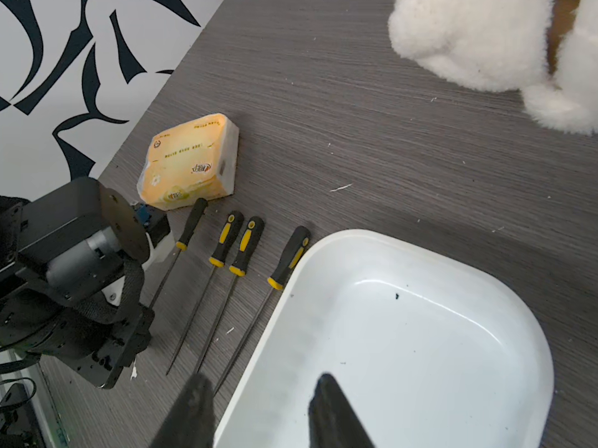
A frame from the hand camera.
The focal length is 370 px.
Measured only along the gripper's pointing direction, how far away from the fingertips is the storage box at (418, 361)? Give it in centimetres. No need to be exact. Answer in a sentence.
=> The gripper's remaining advance to be level with the storage box at (418, 361) is 13 centimetres.
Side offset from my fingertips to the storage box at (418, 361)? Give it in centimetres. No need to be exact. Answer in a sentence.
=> The lateral move that lines the hand up with the storage box at (418, 361) is 11 centimetres right.
